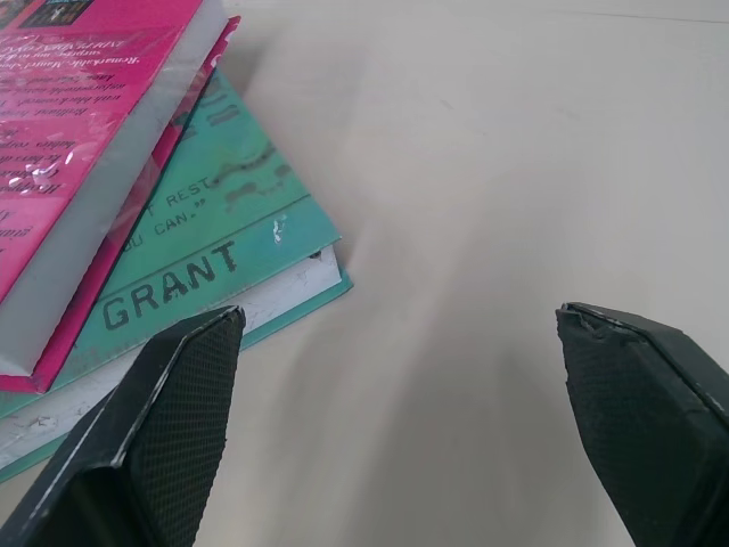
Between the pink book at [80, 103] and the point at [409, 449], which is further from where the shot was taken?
The pink book at [80, 103] is deeper.
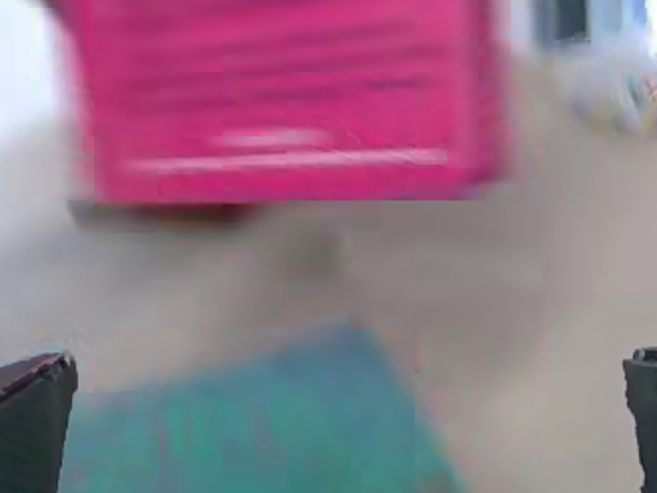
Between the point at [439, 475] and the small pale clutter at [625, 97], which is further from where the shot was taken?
The small pale clutter at [625, 97] is deeper.
